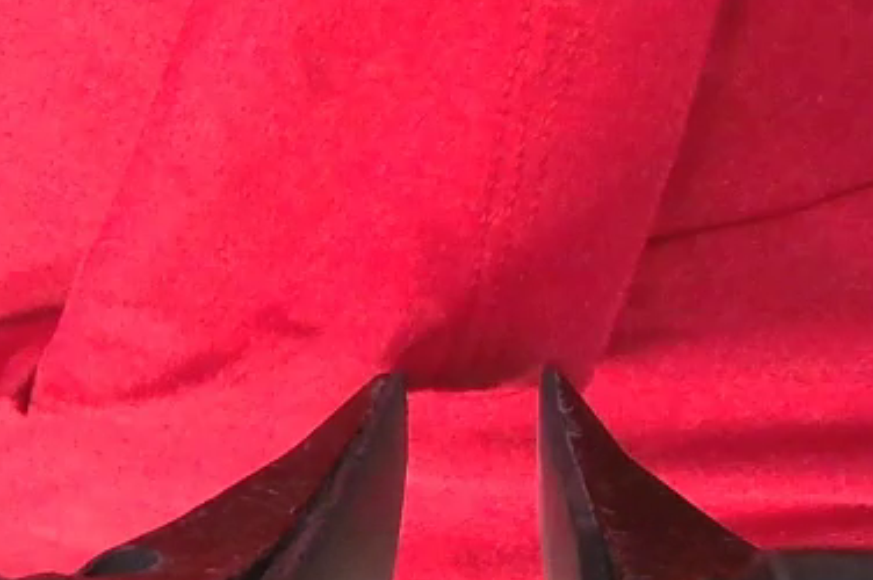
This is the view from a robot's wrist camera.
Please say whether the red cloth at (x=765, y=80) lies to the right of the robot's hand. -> yes
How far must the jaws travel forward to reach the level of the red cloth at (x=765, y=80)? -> 21 millimeters
